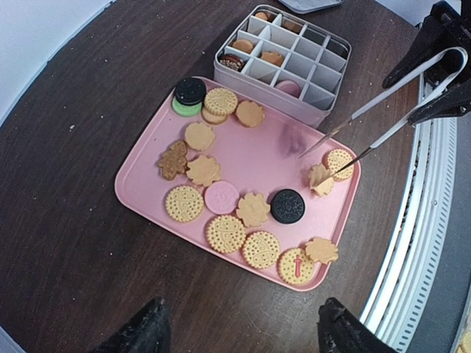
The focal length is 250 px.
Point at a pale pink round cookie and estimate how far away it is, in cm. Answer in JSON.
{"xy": [221, 195], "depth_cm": 31.5}
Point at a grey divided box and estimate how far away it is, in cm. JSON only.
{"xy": [316, 55], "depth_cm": 36.2}
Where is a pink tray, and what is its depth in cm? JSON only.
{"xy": [257, 158], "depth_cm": 33.9}
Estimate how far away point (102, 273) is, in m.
0.279
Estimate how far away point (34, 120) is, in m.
0.320
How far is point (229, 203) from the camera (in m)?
0.314
